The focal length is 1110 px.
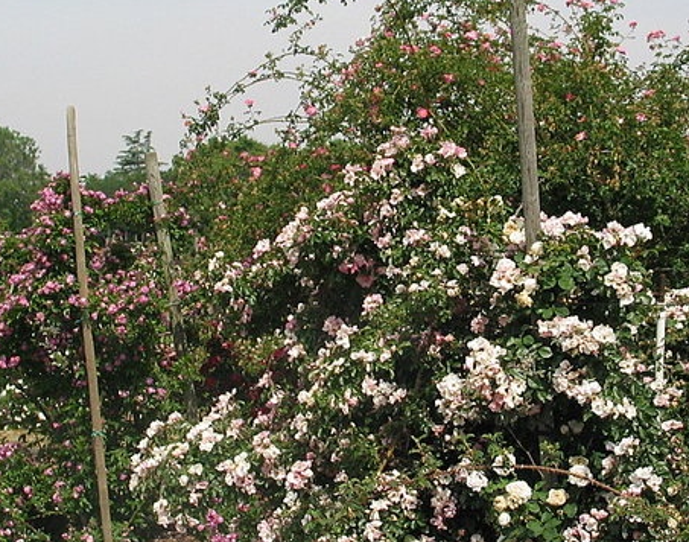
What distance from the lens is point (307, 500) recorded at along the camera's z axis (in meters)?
4.10

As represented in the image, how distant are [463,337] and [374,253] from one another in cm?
66

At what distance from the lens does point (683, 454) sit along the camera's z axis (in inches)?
141

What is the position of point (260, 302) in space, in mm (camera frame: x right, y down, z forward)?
(-376, 140, 4987)

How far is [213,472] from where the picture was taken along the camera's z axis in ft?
14.7

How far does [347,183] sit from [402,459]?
1202mm

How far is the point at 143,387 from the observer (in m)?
6.88

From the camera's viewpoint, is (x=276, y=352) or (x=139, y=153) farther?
(x=139, y=153)

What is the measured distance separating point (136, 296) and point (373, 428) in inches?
115

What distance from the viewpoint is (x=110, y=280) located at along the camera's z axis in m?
6.86

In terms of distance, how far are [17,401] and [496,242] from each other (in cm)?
408

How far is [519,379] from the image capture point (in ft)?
11.8

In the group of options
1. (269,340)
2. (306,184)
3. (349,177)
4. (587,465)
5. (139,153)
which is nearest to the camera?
(587,465)

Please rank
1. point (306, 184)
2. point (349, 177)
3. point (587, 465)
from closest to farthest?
point (587, 465), point (349, 177), point (306, 184)

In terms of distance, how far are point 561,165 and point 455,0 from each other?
1843 mm

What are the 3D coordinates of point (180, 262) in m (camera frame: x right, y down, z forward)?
(-1.04, -0.05, 7.01)

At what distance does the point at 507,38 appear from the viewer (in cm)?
653

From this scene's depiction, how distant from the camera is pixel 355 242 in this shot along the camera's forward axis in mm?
4523

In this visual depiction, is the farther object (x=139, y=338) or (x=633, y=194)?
(x=139, y=338)

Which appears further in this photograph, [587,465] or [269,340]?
[269,340]

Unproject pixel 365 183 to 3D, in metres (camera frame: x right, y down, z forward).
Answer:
(0.09, -0.35, 4.47)

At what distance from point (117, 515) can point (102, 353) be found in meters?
1.02

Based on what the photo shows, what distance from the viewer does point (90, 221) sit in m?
6.93
